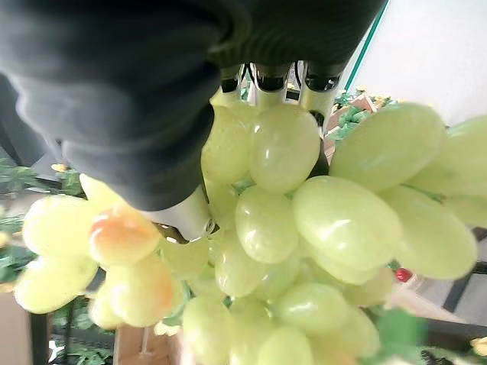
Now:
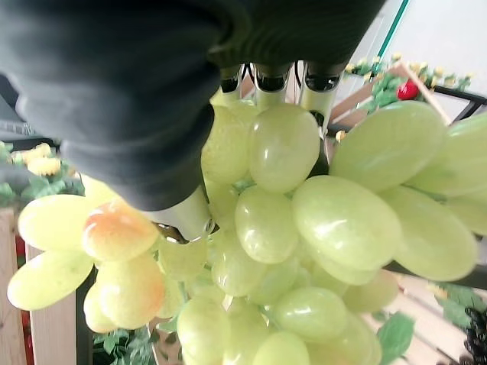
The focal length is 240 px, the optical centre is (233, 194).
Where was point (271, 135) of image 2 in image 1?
moved
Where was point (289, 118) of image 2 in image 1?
moved
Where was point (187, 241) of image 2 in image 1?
on the gripper
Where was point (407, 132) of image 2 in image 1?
moved
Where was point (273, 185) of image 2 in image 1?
moved
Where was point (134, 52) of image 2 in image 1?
on the gripper
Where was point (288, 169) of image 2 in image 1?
moved
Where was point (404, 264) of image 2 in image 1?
on the gripper
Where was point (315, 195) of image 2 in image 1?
moved
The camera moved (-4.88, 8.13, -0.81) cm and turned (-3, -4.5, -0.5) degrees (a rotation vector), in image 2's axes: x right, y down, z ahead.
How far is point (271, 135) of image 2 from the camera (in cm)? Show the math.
Same point in image 1: it moved, so can't triangulate
Depth ≈ 8.3 cm
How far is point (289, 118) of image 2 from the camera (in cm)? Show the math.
Same point in image 1: it moved, so can't triangulate
Depth ≈ 8.2 cm
